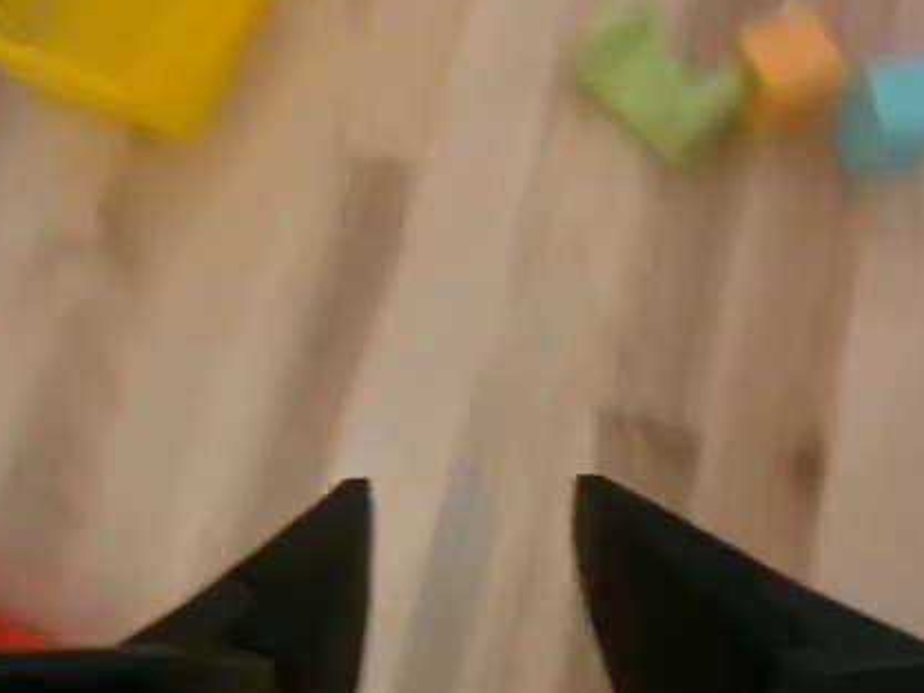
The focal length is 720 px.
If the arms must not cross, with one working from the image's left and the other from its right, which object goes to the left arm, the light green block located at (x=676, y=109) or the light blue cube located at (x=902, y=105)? The light green block.
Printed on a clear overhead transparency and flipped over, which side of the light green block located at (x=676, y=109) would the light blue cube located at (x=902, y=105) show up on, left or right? Left.
